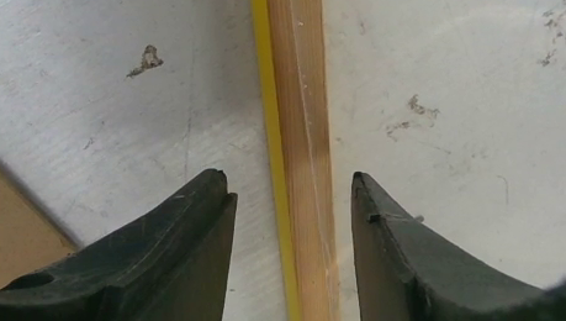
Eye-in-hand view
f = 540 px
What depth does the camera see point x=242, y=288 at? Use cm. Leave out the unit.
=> 21.0
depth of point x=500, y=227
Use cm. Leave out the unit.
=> 23.5
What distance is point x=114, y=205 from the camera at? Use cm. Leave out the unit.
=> 17.7
